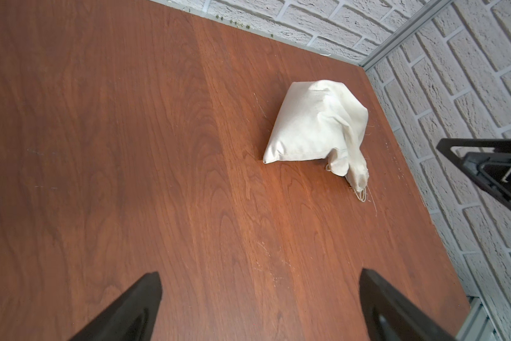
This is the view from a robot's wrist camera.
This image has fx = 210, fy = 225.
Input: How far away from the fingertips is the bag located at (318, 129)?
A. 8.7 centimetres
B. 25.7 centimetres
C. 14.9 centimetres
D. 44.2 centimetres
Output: B. 25.7 centimetres
